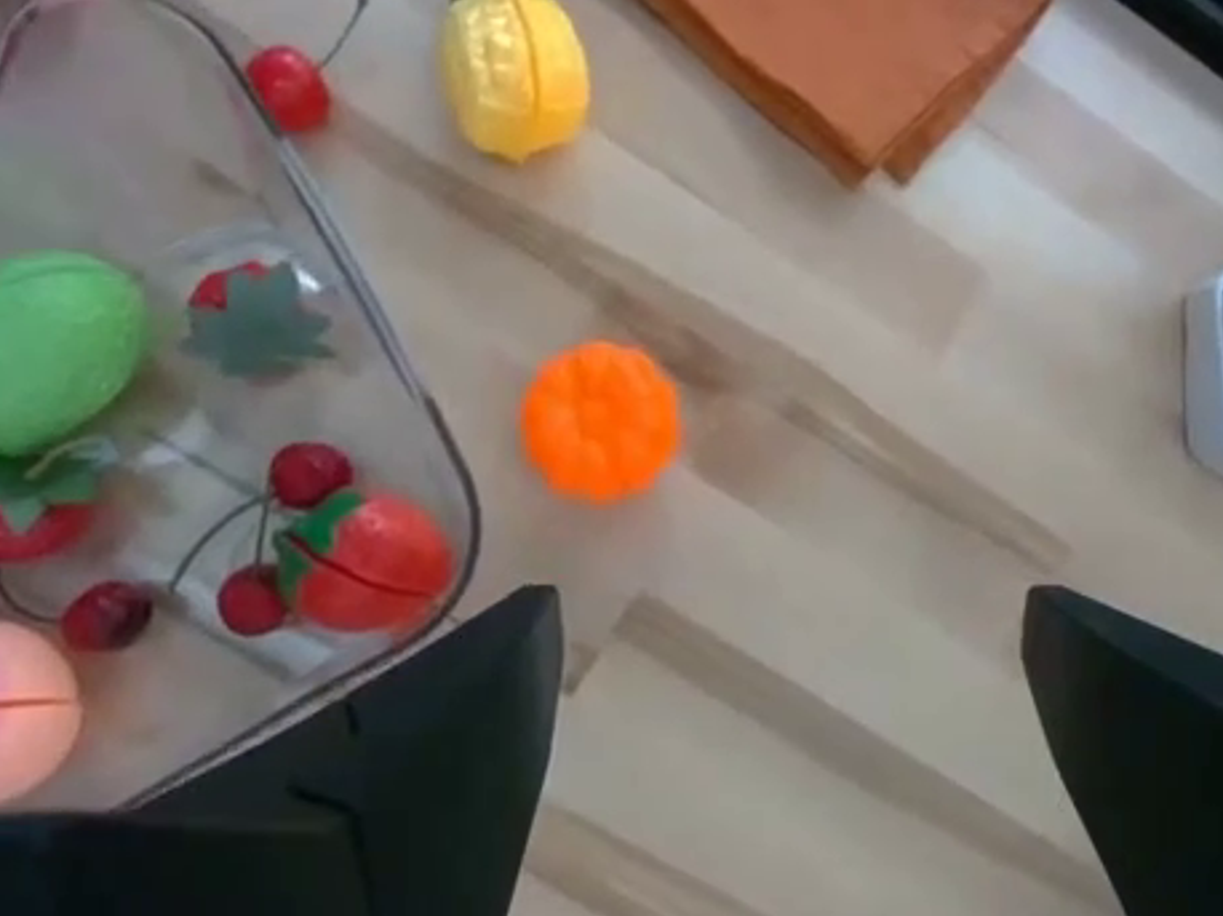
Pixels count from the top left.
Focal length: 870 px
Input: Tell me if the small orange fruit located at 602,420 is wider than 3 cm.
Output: yes
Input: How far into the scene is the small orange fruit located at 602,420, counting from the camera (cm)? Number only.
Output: 27.5
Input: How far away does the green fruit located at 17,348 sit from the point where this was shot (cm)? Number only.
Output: 23.8
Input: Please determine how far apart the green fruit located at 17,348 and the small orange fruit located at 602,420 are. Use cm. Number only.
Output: 16.2
